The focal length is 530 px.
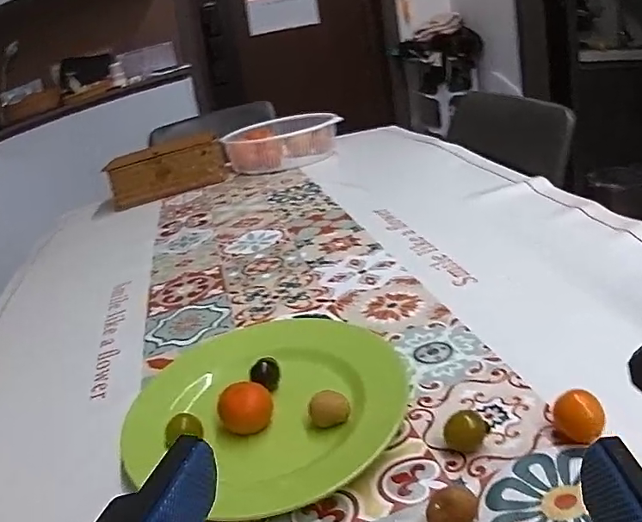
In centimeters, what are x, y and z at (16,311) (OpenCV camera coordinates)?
(-46.6, 6.6, 70.8)

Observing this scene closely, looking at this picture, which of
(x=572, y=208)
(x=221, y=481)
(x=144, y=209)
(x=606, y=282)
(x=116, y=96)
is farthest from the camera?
(x=116, y=96)

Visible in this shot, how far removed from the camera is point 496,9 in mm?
1954

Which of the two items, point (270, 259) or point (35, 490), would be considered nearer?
point (35, 490)

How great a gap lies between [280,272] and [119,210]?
2.042ft

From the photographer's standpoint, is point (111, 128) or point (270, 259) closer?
point (270, 259)

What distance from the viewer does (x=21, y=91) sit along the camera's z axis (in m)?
1.941

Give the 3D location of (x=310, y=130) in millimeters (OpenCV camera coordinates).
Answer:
(-26, -269, 1073)

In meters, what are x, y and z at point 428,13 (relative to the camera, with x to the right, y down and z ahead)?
(0.475, -1.194, 2.307)

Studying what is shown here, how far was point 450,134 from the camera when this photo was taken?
42.18 inches

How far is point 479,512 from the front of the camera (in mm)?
268

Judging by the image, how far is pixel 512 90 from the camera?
202.0 centimetres

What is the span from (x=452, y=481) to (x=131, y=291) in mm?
509

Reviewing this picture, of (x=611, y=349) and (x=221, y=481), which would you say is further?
(x=611, y=349)

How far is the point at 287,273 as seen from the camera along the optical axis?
24.39 inches

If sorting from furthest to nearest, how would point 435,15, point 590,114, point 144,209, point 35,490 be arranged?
point 435,15
point 590,114
point 144,209
point 35,490

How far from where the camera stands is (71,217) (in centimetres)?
117.1

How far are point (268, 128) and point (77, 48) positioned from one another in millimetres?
1318

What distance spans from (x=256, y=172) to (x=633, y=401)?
0.913 metres

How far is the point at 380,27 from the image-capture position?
239.2 centimetres

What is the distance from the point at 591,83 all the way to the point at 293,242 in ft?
6.319

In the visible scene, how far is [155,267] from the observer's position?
2.410ft

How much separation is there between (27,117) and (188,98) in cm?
68.7
